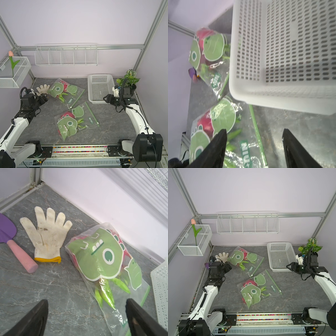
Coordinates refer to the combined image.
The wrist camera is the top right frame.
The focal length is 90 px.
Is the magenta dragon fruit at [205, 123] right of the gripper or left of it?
left
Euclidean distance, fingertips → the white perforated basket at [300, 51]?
22.0 centimetres
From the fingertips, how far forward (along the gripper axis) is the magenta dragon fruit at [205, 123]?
18.1 centimetres
